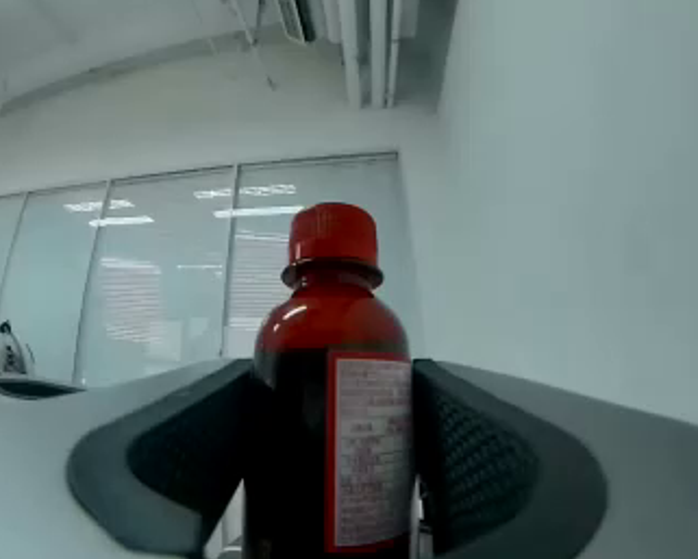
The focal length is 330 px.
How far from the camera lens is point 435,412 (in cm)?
9.8

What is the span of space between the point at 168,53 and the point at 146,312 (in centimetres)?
242.6

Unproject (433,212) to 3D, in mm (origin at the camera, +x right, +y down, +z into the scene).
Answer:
(506, -388, 1883)

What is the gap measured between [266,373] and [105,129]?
140.38 inches

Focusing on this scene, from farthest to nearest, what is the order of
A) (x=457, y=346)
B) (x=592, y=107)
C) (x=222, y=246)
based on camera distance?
1. (x=222, y=246)
2. (x=457, y=346)
3. (x=592, y=107)

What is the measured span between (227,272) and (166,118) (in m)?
1.570

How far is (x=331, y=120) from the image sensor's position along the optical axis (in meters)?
2.138

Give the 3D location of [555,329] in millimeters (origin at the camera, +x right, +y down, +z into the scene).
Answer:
(617, 173, 920)

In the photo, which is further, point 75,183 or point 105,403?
point 75,183

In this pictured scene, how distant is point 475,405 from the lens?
0.261 ft

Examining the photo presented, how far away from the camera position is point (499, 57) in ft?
3.195

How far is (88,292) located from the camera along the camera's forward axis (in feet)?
7.131

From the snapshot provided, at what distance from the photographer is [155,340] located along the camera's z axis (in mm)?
2030

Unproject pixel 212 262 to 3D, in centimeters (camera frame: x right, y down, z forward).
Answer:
(-90.3, -9.1, 208.0)

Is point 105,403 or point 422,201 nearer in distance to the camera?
point 105,403

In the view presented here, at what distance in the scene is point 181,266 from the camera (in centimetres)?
210.5

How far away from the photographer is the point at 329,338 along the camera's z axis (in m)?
0.101

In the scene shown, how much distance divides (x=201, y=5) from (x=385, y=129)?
1929mm

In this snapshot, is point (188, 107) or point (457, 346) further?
point (188, 107)

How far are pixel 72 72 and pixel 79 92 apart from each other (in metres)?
0.372

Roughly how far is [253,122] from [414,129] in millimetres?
1219

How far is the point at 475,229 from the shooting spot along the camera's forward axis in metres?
1.539

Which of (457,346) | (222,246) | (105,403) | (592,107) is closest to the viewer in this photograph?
(105,403)
